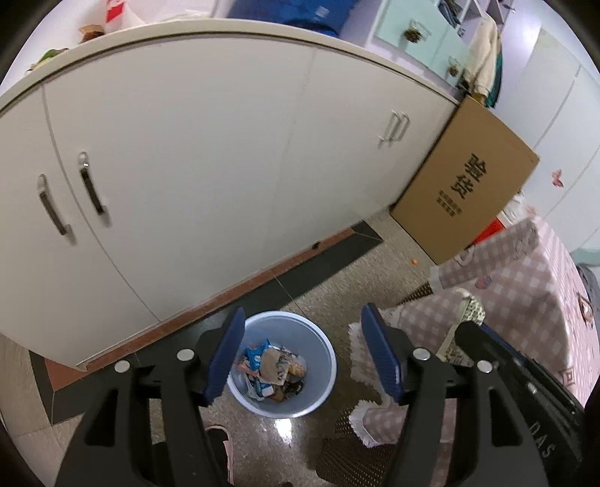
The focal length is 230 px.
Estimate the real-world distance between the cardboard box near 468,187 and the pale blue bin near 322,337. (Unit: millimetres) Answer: Around 959 mm.
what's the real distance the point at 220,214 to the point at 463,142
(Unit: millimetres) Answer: Around 1050 mm.
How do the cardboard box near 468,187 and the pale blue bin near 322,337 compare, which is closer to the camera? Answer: The pale blue bin.
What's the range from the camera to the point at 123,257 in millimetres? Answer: Around 330 mm.
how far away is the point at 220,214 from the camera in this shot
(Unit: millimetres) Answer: Around 441 mm.
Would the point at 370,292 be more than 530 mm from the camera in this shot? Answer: Yes.
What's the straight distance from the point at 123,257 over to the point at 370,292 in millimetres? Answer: Around 875 mm.
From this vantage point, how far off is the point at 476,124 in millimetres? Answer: Around 683 mm.
